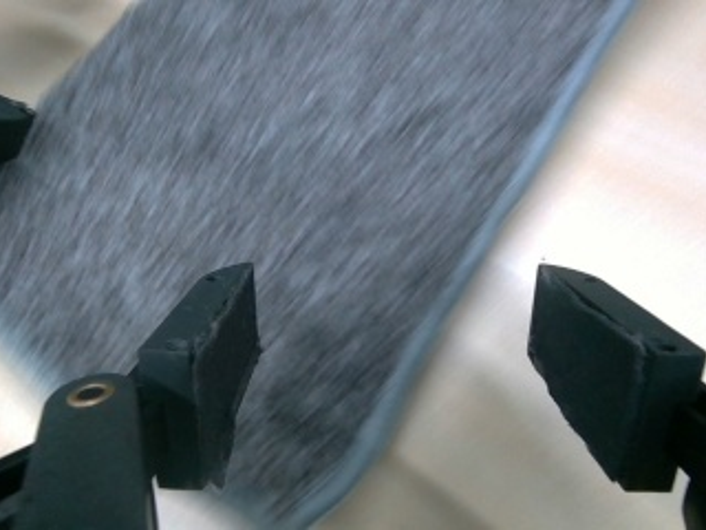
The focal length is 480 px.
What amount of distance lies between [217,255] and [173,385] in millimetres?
79

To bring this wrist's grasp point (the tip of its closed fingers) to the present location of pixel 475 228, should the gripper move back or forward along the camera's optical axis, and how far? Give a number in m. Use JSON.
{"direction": "forward", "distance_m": 0.023}

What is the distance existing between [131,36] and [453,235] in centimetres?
14.4

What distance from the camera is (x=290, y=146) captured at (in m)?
0.153

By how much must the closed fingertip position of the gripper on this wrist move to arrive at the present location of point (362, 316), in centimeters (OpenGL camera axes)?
(-0.6, -0.7, -1.5)

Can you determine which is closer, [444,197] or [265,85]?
[444,197]

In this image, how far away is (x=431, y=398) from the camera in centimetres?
11.7

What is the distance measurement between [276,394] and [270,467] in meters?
0.018

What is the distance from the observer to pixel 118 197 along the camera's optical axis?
15.2cm

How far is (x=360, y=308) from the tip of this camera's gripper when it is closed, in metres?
0.018

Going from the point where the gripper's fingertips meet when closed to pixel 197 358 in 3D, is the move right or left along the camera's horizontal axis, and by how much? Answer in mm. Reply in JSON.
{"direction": "left", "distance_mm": 30}

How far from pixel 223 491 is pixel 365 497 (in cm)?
3.4

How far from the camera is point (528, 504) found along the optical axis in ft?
0.347

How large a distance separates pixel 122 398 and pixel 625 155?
0.145m

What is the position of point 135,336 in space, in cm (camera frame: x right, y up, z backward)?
(-5.6, -1.8, -12.3)

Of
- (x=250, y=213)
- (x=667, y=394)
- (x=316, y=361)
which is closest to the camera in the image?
(x=667, y=394)

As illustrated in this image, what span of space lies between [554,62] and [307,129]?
8.4cm

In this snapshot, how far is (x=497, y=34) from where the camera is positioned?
162mm

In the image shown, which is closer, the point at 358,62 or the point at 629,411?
the point at 629,411

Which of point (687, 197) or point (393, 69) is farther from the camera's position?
point (393, 69)

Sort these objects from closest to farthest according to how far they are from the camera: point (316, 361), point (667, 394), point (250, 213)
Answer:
point (667, 394) → point (316, 361) → point (250, 213)

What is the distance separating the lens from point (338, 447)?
0.116 metres

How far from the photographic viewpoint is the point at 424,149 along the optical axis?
0.147 metres

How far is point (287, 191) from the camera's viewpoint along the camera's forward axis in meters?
0.147

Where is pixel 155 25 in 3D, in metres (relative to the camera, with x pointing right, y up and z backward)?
(-0.075, 0.091, -0.181)

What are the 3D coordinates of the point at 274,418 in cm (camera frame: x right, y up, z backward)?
(-1.9, -3.7, -11.4)

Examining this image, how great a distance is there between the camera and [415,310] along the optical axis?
12.8 centimetres
